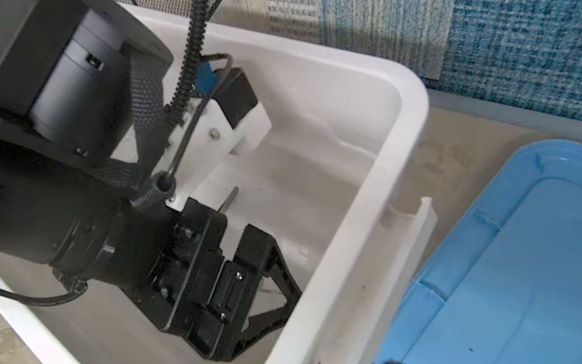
Query: From pixel (538, 219), how far is pixel (454, 234)? Report lengths in millimetres. Leave out the unit.
Result: 61
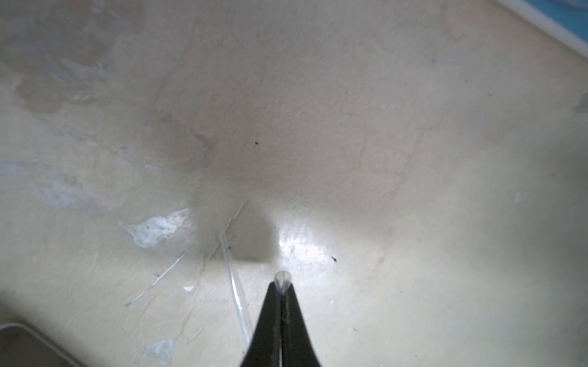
Query: From pixel (146, 352), how far is pixel (288, 15)? Report lengths in millimetres. Leave out the unit.
Result: 171
